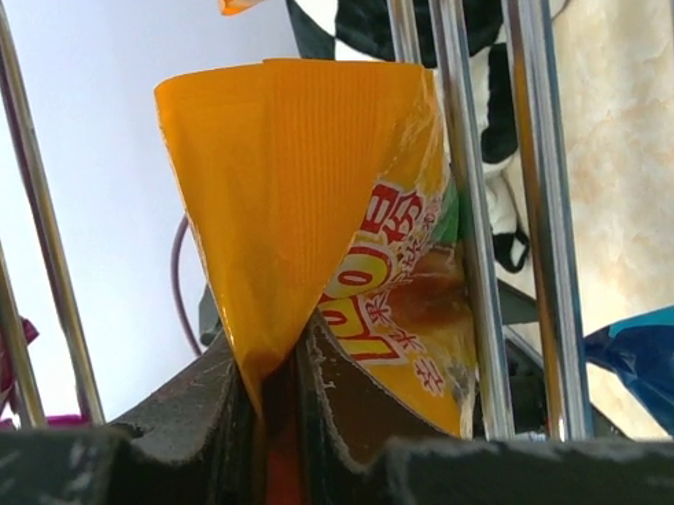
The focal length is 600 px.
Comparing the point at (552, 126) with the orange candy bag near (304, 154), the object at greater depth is the point at (552, 126).
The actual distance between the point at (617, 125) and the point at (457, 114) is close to 31.9 cm.
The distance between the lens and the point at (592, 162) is 48.9 cm.
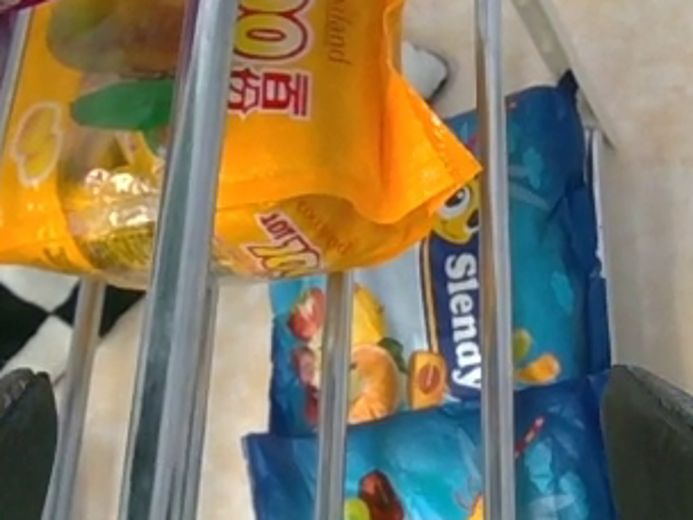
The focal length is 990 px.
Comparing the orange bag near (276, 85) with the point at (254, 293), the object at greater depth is the point at (254, 293).
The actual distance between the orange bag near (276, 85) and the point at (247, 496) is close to 32.0 cm.
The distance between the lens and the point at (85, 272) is 33.8 cm.
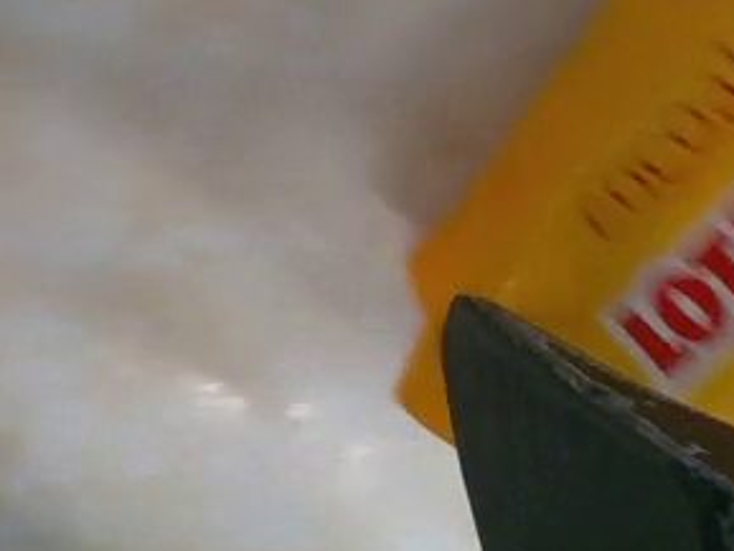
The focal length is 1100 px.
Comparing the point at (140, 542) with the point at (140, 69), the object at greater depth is the point at (140, 542).
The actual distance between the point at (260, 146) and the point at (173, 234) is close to 2.3 cm.
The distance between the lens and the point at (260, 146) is 18.3 cm.
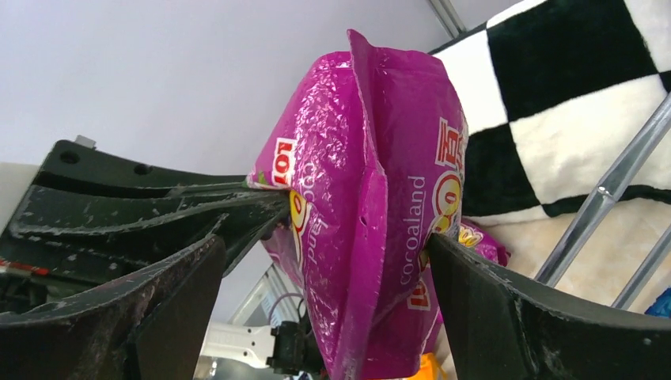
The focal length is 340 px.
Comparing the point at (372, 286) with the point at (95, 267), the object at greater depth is the point at (95, 267).
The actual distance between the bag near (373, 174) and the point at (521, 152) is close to 39.9 cm.
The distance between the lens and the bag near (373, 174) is 11.8 cm.
